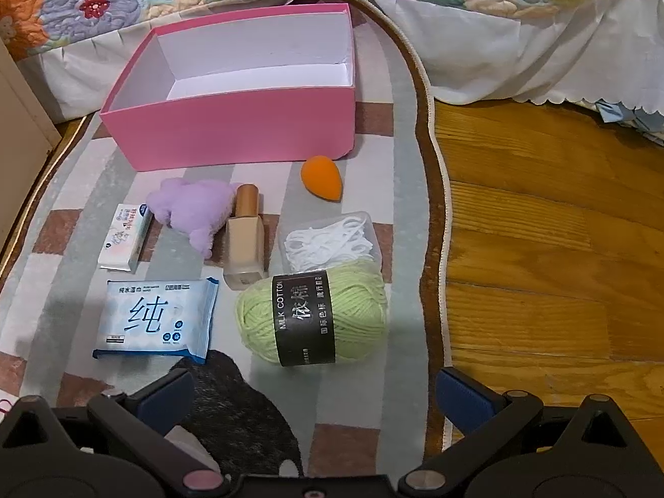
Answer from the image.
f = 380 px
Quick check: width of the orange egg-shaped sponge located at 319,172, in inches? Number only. 1.6
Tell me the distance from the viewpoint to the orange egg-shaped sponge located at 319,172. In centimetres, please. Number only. 37.1
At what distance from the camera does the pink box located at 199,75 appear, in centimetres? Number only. 49.8
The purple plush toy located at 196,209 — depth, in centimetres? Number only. 35.1
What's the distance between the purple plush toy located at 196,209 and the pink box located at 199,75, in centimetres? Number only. 29.9
